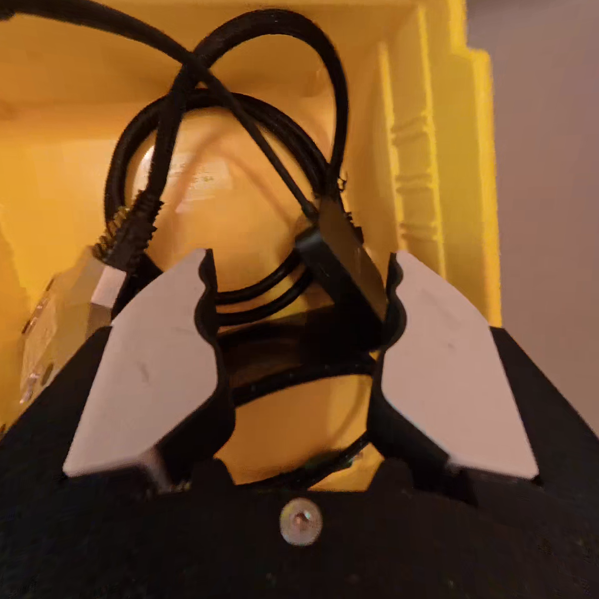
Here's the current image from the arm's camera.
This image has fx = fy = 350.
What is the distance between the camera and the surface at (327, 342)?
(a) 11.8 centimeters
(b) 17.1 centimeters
(b) 17.1 centimeters

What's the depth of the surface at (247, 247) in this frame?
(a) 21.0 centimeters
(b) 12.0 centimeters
(a) 21.0 centimeters

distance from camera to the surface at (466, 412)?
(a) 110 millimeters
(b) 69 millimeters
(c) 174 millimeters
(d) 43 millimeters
(b) 69 millimeters

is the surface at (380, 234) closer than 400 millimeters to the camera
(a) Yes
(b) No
(a) Yes

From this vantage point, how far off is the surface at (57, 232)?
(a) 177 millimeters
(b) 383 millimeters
(a) 177 millimeters

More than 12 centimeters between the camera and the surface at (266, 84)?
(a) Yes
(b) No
(a) Yes

